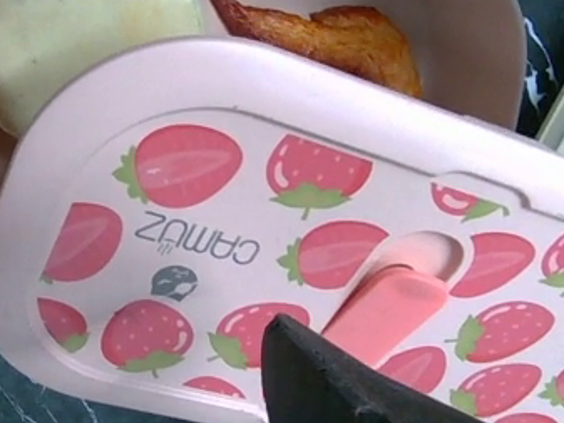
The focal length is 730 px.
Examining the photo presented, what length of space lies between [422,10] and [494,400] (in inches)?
5.21

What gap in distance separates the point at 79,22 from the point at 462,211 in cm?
9.4

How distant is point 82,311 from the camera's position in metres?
0.156

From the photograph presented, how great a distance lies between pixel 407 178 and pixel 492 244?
0.098ft

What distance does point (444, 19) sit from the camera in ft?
0.880

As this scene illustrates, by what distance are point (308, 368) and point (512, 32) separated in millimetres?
181

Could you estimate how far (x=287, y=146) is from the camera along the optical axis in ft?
0.471

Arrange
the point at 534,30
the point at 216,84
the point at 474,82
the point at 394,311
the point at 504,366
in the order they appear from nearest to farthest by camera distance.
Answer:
the point at 216,84 → the point at 394,311 → the point at 504,366 → the point at 474,82 → the point at 534,30

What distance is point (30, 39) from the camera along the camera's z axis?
158 millimetres

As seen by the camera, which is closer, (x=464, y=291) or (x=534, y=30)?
(x=464, y=291)

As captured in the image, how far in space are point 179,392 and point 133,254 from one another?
1.84 inches

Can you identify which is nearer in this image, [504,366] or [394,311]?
[394,311]

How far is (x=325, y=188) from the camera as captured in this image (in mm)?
152

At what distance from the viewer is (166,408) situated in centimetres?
18.3

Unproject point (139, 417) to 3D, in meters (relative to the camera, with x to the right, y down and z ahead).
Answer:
(-0.050, 0.073, 0.251)

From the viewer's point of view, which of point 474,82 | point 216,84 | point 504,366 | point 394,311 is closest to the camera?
point 216,84

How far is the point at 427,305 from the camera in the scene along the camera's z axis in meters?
0.176

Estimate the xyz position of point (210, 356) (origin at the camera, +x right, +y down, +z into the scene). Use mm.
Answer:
(-18, 35, 175)

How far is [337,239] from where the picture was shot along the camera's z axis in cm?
16.1

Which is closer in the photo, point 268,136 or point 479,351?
point 268,136

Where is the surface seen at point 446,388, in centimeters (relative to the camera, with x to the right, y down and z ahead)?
(4.1, 4.6, 20.1)

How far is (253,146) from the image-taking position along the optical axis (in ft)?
0.465

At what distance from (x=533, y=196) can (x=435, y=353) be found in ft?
0.158
